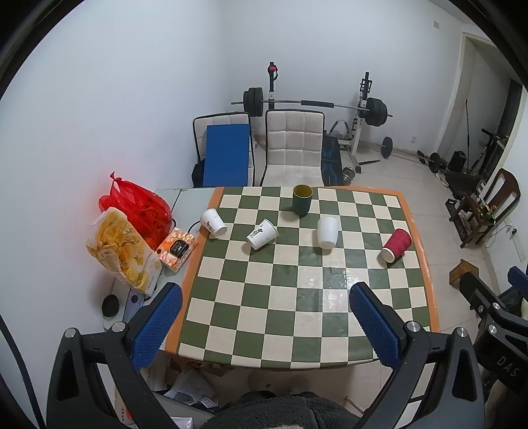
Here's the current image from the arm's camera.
To place the snack bag at [120, 247] at the red cup at [396, 245], the robot would have to move it horizontally to the right in the image.
the depth move for the dark green cup at [302, 200] to reach the snack bag at [120, 247], relative to the camera, is closer
Moving the red bag at [137, 206] over to the red cup at [396, 245] requires a horizontal shift in the frame to the right.
The dark green cup at [302, 200] reaches the plain white cup at [327, 232] after moving, by the camera's directions, 0.074m to the right, 0.106m down and 0.049m back.
